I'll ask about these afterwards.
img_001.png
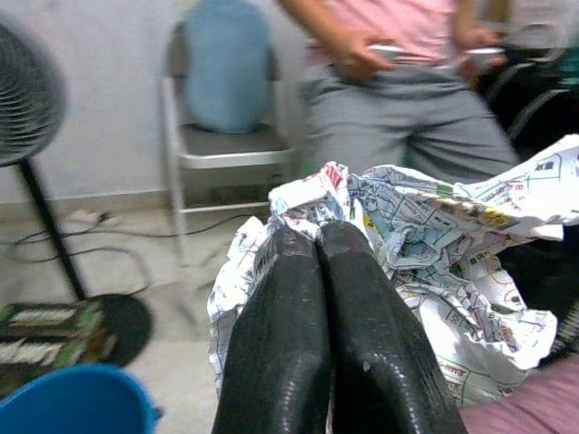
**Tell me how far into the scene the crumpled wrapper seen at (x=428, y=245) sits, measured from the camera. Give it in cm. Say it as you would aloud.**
Twelve centimetres.

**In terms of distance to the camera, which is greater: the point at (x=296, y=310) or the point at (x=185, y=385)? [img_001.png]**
The point at (x=185, y=385).

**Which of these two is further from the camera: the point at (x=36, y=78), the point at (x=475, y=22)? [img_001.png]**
The point at (x=475, y=22).

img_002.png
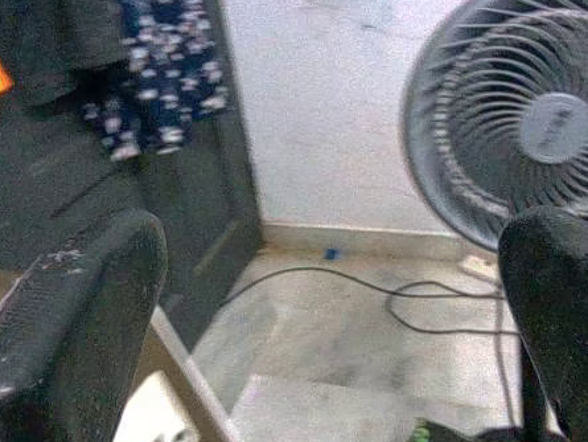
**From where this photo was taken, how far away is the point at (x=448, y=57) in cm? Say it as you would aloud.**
Forty-six centimetres.

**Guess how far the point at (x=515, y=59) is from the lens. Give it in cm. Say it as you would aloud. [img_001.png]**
Ninety-six centimetres.

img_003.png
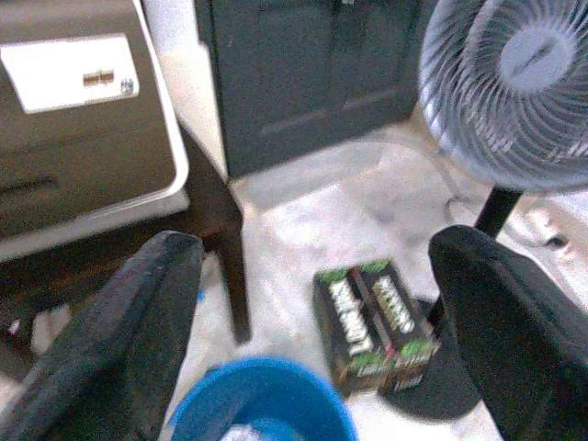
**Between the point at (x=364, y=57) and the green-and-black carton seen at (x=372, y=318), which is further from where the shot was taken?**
The point at (x=364, y=57).

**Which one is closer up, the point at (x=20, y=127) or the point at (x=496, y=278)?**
The point at (x=496, y=278).

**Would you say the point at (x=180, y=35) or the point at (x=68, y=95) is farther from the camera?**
The point at (x=180, y=35).

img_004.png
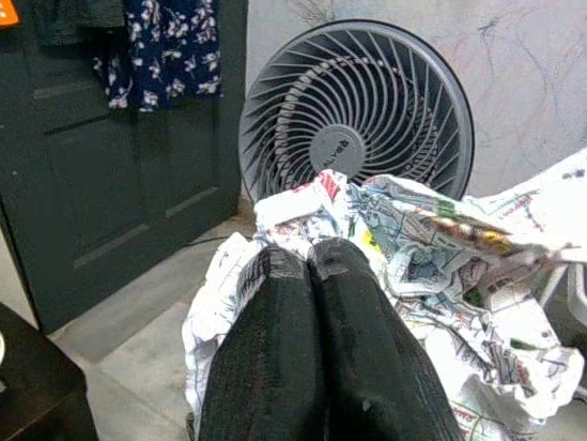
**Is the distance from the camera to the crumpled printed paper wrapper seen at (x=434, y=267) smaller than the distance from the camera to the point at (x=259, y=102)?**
Yes.

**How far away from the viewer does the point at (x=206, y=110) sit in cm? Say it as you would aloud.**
One hundred twenty-four centimetres.

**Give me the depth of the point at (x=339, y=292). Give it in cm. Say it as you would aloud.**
Seven centimetres.

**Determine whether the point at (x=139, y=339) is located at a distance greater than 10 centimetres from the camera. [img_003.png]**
No.

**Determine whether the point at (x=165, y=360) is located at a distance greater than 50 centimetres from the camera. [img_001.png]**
Yes.

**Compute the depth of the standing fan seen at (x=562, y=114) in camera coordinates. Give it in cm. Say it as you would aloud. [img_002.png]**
Forty-five centimetres.

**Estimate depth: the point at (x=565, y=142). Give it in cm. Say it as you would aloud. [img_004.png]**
Ninety-seven centimetres.

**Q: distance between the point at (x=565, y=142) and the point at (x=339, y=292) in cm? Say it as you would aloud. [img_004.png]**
One hundred nine centimetres.

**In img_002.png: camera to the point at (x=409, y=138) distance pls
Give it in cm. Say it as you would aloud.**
Forty-nine centimetres.

